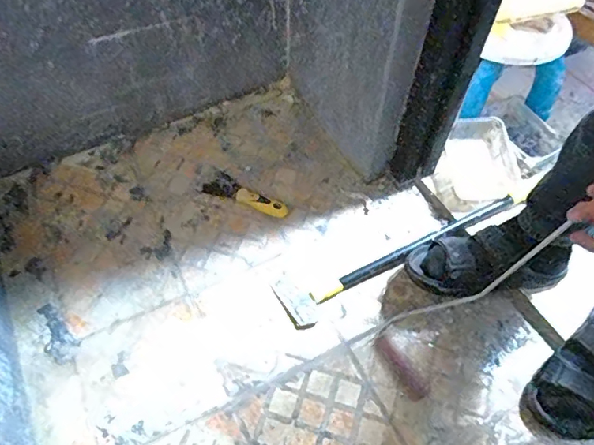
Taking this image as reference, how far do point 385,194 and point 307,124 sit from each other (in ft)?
0.825

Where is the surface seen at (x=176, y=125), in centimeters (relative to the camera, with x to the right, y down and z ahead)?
(-26.1, -21.0, 101.8)

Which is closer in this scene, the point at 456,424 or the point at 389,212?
the point at 456,424

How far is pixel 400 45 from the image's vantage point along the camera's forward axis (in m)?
0.709

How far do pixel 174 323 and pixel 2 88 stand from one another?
0.509 metres

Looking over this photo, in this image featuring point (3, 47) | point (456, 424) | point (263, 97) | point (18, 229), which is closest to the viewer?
point (456, 424)

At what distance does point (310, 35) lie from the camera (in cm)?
95.1

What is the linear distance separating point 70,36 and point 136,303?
479 mm

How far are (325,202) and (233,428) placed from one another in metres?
0.447

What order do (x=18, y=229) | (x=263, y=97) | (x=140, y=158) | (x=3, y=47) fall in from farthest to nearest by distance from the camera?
(x=263, y=97) → (x=140, y=158) → (x=18, y=229) → (x=3, y=47)

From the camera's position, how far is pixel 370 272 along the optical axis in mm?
837

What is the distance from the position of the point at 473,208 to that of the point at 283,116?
0.463 metres

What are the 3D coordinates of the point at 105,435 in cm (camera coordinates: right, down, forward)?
(-27.7, 30.9, 67.9)

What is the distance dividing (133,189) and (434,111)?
590mm

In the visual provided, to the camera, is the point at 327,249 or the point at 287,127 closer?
the point at 327,249

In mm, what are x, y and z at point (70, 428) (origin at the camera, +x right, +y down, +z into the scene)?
(-329, 300, 682)

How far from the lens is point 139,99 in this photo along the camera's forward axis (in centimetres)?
95.6

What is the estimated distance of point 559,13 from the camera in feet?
2.818

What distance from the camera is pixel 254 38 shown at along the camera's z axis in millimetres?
995

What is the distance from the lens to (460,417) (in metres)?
0.704

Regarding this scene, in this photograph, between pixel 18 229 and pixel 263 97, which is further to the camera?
pixel 263 97

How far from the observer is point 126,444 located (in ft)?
2.212

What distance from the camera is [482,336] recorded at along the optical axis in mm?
779
